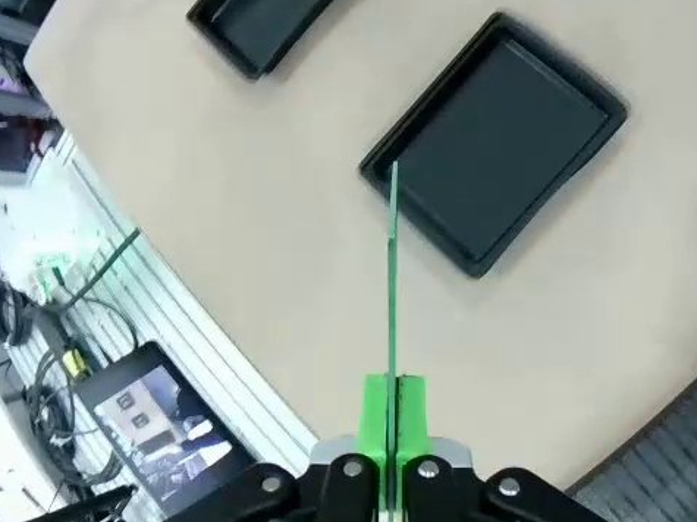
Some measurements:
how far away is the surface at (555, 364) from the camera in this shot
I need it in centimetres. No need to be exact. 41 centimetres
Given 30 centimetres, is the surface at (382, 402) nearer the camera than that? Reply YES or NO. YES
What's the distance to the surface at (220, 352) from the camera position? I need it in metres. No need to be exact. 0.70 metres
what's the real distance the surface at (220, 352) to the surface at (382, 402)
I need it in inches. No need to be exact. 24 inches
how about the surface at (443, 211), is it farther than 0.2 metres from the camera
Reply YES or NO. YES
